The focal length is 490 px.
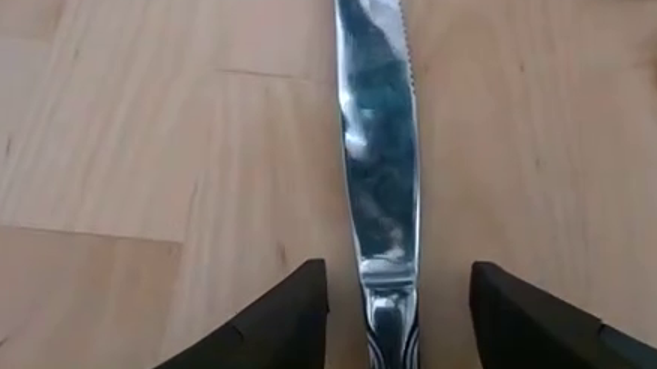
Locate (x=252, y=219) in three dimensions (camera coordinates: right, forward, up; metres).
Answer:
(-0.016, 0.106, -0.008)

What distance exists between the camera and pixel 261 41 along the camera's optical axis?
119mm

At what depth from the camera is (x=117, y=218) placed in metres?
0.107

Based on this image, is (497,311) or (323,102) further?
(323,102)

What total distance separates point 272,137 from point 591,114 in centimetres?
7.2

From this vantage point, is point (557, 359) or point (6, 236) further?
point (6, 236)

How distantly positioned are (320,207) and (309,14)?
4.9 centimetres

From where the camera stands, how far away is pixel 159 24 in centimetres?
12.2

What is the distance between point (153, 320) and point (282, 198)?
3.6 cm

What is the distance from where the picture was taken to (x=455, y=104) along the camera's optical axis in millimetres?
111

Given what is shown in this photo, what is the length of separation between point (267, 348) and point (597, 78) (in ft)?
0.313

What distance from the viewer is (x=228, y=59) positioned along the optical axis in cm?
11.8

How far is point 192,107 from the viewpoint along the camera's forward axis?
0.115 metres

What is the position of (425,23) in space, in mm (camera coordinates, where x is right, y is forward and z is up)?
(24, 119, 39)

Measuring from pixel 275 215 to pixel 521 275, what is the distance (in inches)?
2.10

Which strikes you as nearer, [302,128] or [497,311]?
[497,311]

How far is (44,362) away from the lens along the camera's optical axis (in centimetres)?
9.9

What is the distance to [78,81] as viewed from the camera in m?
0.118

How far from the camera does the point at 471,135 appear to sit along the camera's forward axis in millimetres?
108

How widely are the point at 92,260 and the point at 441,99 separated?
8.4cm

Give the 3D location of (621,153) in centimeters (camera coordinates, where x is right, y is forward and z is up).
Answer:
(6.5, 10.3, 0.7)
